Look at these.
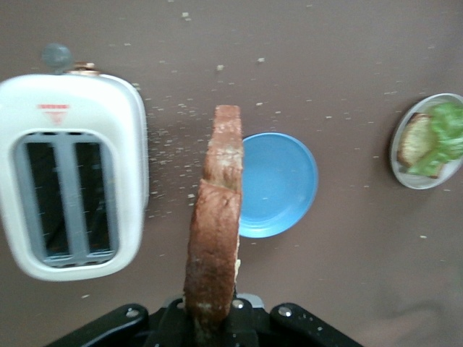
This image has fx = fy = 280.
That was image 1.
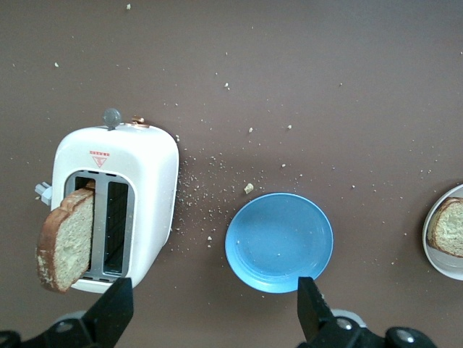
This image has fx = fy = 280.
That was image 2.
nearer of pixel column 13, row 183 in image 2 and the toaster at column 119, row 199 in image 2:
The toaster at column 119, row 199 in image 2
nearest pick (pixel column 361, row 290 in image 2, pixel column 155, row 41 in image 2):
Pixel column 155, row 41 in image 2
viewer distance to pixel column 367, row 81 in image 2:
47.6 cm
